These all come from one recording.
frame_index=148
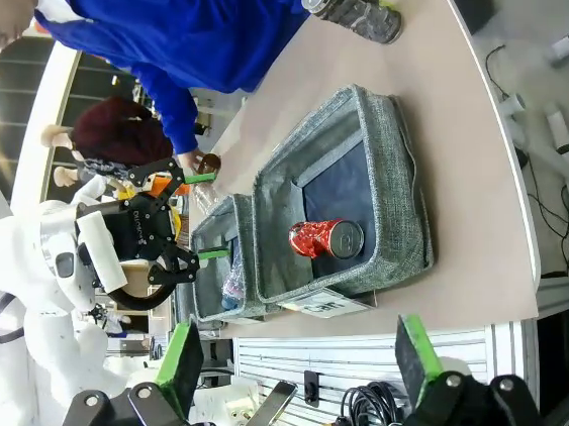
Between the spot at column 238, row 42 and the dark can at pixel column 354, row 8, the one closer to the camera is the dark can at pixel column 354, row 8.
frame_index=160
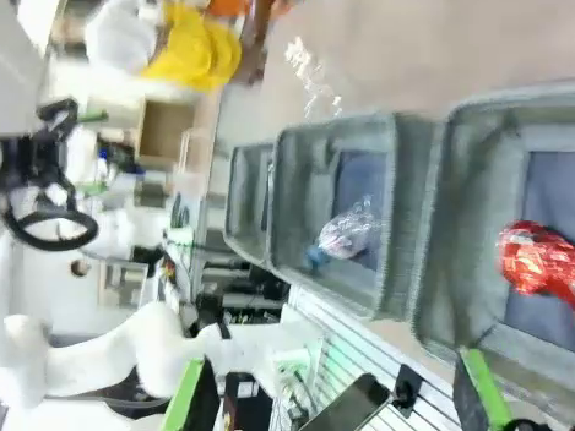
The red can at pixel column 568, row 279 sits 26.9 centimetres from the camera.
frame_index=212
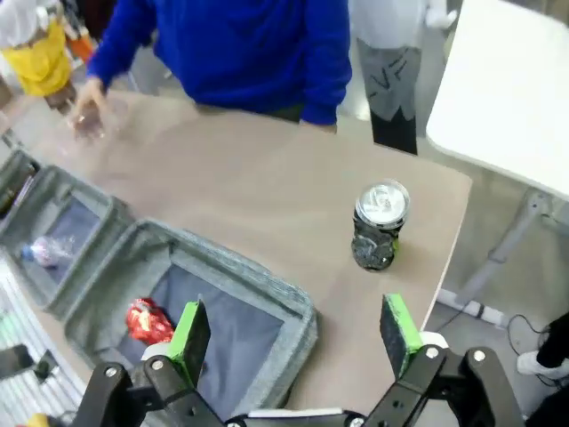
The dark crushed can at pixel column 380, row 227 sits 31.2 centimetres from the camera.
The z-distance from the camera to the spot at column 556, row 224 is 125.5 centimetres.
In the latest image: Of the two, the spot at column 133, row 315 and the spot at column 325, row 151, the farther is the spot at column 325, row 151.
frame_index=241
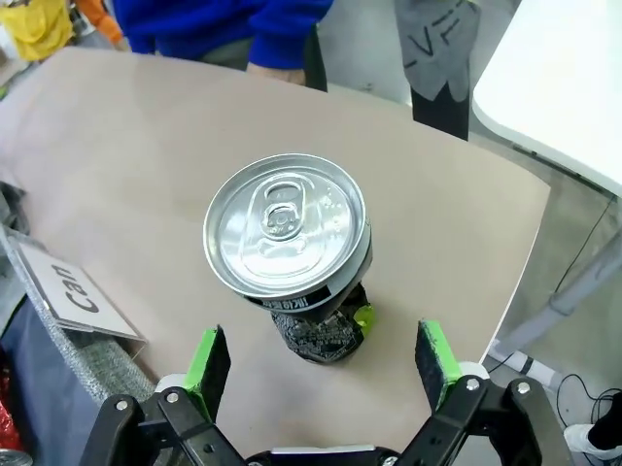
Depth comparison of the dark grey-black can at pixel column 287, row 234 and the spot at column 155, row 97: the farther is the spot at column 155, row 97.
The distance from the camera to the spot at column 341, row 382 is 20.3 centimetres.
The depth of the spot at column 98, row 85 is 49.2 centimetres.
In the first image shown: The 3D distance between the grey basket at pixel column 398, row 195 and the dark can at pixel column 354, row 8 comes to 24.1 centimetres.
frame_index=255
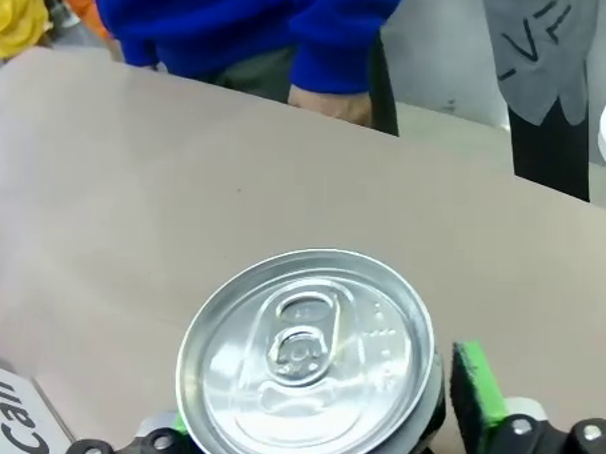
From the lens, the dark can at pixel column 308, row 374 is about 10.2 centimetres away.
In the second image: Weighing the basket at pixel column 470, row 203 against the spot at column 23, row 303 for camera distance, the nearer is the basket at pixel column 470, row 203.
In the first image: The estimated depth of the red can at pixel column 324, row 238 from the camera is 48.5 centimetres.
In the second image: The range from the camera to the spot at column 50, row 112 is 53.2 centimetres.
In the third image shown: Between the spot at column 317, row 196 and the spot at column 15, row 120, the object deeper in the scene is the spot at column 15, row 120.
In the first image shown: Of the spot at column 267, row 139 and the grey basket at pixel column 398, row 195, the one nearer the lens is the grey basket at pixel column 398, row 195.
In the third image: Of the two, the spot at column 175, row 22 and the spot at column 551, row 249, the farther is the spot at column 551, row 249.
